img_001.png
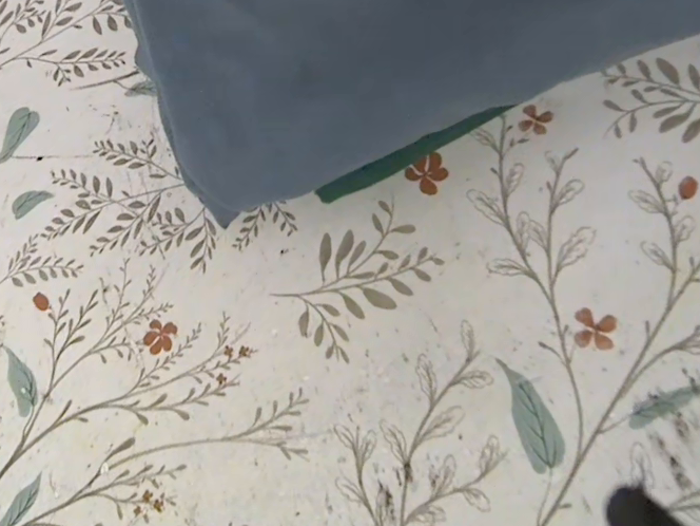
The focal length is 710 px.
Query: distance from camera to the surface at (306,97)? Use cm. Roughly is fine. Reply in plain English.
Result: Roughly 25 centimetres from the viewpoint.
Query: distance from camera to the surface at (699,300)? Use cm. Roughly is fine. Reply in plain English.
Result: It's roughly 26 centimetres from the lens.
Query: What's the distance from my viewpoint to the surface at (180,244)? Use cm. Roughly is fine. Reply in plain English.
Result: About 31 centimetres from the camera.
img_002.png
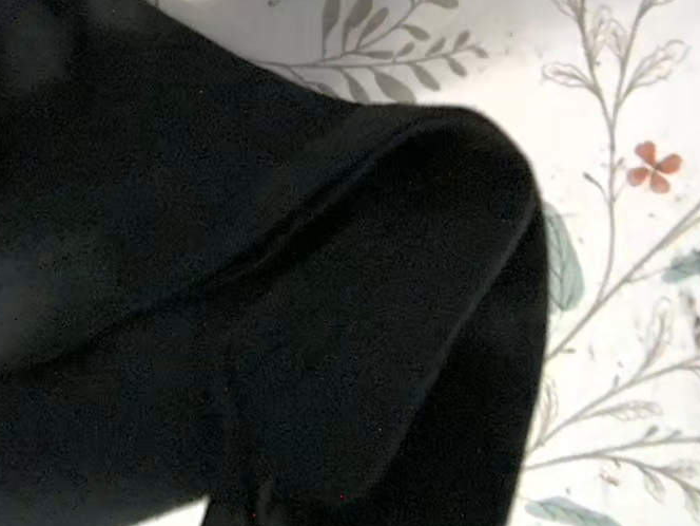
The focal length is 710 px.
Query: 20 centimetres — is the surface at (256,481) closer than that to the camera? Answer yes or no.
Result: yes
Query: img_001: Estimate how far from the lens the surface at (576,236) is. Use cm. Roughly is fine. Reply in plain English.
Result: I'd say 27 centimetres.
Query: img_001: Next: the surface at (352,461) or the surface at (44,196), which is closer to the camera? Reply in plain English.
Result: I'd say the surface at (352,461).
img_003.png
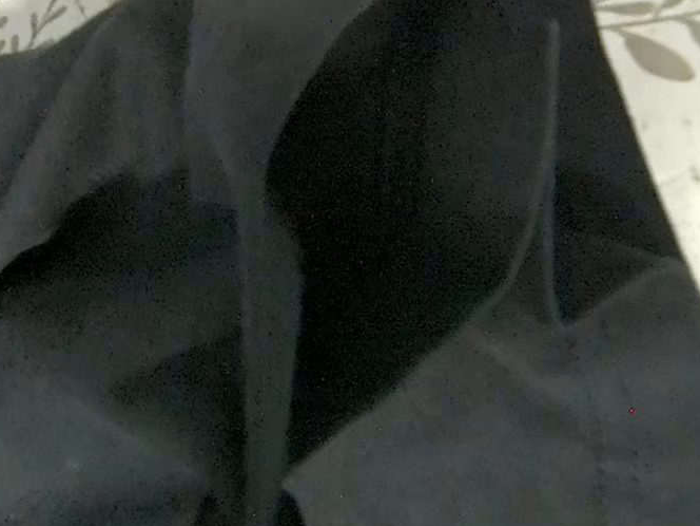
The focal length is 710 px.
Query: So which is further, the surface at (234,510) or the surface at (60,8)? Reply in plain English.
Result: The more distant is the surface at (60,8).
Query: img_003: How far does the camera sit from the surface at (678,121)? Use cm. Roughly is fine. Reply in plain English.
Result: 15 centimetres.
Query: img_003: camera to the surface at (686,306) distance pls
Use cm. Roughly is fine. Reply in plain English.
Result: About 15 centimetres from the camera.
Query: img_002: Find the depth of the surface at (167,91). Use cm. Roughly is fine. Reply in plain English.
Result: I'd estimate 20 centimetres.
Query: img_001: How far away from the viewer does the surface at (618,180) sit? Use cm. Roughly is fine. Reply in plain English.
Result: That's 27 centimetres.
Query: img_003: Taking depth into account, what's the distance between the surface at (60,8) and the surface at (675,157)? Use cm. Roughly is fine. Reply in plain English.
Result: roughly 13 centimetres
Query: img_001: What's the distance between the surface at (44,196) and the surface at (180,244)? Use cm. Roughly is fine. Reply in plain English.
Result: I get 8 centimetres.
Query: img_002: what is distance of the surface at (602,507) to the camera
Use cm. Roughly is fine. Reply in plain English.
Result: The surface at (602,507) sits about 23 centimetres away.
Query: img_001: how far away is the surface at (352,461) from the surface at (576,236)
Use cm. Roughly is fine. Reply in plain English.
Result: It comes to 11 centimetres.
